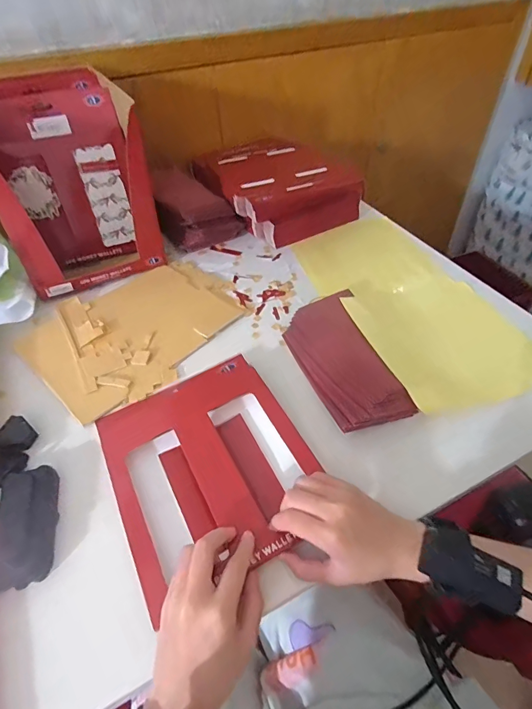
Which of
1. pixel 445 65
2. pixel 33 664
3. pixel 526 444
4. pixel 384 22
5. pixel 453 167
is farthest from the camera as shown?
pixel 453 167

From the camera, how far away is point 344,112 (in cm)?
92.8

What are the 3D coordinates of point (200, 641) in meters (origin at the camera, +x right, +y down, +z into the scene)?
(-0.046, 0.202, 0.281)

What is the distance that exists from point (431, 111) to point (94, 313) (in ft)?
4.277

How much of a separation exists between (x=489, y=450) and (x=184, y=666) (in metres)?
0.359

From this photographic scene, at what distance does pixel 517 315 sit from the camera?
57.7 centimetres

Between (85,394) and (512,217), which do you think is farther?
(512,217)

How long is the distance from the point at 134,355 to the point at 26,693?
340 millimetres

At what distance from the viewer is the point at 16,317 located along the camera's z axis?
551 millimetres

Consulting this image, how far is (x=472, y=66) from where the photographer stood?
1.151 metres

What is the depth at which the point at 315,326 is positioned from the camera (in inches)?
21.32

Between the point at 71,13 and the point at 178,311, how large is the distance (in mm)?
491

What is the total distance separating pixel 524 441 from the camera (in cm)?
44.2

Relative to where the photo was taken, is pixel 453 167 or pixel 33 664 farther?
pixel 453 167

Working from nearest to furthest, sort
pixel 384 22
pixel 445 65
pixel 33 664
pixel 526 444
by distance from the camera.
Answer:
pixel 33 664, pixel 526 444, pixel 384 22, pixel 445 65

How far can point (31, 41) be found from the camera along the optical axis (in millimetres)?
610

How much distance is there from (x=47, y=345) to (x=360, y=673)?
1.768ft

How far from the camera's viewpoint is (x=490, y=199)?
1.304m

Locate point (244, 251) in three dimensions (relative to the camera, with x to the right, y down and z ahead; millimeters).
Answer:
(-38, -182, 704)

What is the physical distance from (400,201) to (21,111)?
133.9 centimetres

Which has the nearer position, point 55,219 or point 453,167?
point 55,219

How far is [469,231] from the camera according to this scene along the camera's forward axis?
1414 mm

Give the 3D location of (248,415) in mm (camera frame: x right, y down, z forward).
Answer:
(-20, 71, 463)
